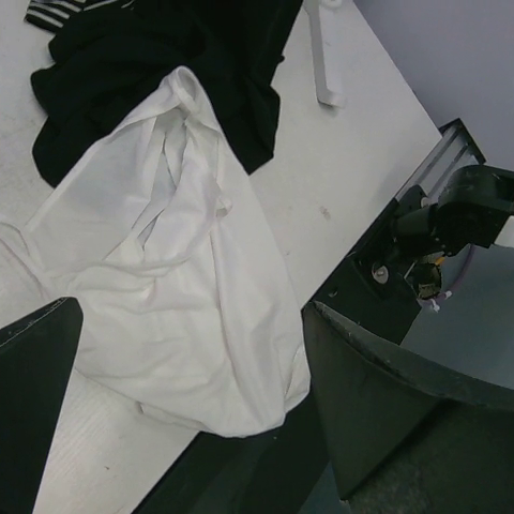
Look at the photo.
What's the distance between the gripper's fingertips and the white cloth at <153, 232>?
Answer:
0.258 meters
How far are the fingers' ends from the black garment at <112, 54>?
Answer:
0.305 meters
